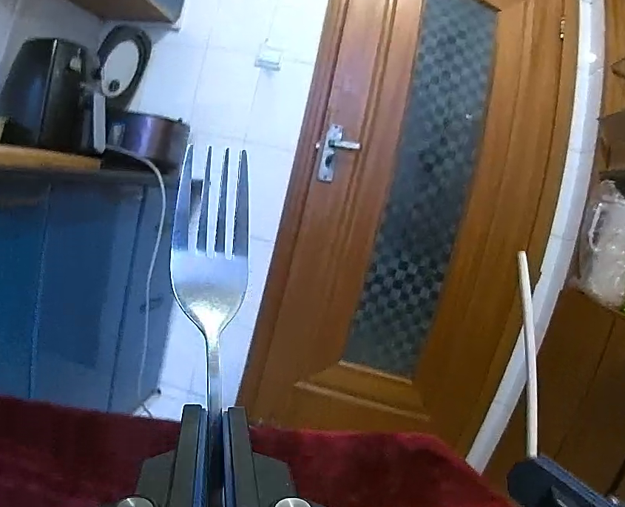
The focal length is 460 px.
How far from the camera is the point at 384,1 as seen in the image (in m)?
1.31

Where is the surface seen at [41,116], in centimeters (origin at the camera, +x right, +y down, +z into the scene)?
(-58.1, -32.3, 85.2)

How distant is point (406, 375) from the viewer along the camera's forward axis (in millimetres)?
1467

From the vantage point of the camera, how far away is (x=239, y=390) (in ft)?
4.92

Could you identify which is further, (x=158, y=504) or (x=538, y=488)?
(x=538, y=488)

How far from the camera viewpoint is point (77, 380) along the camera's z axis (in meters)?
0.93

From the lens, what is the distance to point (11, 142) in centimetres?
84.7

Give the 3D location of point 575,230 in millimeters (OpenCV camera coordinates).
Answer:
(852, -94, 1290)

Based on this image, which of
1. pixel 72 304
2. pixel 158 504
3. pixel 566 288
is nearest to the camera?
pixel 158 504

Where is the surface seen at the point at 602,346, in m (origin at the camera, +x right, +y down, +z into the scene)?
(0.736, 0.200, 0.955)

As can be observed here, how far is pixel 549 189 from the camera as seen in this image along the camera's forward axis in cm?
135.6

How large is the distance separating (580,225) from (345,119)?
81.2 cm

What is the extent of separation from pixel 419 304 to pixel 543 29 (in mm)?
1052

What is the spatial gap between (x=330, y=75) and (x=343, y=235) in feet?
1.66

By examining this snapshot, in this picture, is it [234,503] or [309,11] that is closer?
[234,503]

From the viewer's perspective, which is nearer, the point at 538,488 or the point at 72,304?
the point at 538,488

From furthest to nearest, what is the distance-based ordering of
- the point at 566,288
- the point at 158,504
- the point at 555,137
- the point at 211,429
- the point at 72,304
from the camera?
the point at 555,137 > the point at 566,288 > the point at 72,304 > the point at 211,429 > the point at 158,504

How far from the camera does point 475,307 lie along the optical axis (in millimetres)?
1420

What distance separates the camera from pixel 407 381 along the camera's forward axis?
1.46m

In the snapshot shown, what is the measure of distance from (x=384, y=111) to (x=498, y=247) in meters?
0.55

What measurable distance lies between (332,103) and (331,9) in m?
0.32

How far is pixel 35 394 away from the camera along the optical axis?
75.5 centimetres

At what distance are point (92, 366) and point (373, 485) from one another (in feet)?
2.77
